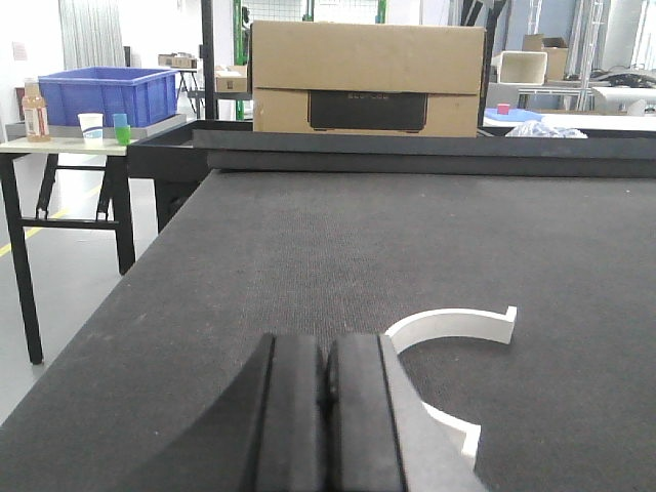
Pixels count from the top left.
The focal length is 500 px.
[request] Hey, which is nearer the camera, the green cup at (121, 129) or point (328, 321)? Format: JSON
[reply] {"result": "point (328, 321)"}
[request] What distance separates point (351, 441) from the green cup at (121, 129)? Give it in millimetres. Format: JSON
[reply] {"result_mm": 1476}
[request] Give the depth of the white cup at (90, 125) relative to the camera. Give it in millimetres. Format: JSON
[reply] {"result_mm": 1437}
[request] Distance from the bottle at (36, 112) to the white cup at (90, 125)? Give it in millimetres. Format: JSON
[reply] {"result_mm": 145}
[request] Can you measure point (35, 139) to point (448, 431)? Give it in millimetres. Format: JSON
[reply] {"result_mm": 1467}
